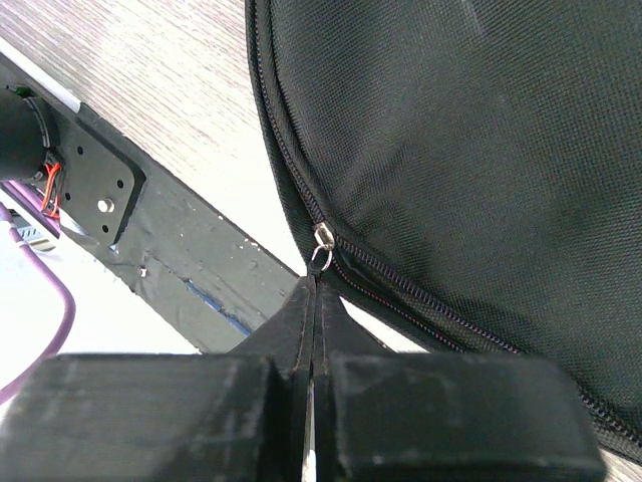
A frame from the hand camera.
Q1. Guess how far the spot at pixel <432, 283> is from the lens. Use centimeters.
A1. roughly 17 cm

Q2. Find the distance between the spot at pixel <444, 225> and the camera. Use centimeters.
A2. roughly 16 cm

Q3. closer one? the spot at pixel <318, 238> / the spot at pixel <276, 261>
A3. the spot at pixel <318, 238>

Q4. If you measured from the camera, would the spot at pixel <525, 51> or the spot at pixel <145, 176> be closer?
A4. the spot at pixel <525, 51>

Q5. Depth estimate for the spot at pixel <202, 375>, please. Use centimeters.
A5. roughly 3 cm

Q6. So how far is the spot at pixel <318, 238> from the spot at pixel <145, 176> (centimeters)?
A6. roughly 16 cm

